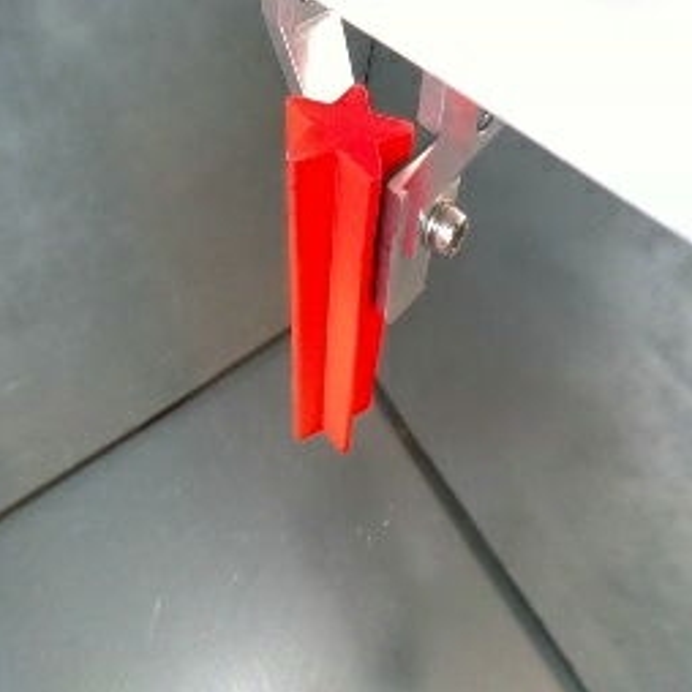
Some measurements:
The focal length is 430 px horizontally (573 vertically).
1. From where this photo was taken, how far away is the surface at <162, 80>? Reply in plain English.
Roughly 0.277m from the viewpoint.
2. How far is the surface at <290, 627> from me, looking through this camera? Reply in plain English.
The surface at <290, 627> sits about 0.239m away.
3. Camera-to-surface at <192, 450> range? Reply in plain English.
Roughly 0.288m from the viewpoint.
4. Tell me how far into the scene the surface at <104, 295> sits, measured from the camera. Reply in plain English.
About 0.271m.
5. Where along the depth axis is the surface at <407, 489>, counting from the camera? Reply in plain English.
About 0.281m from the camera.
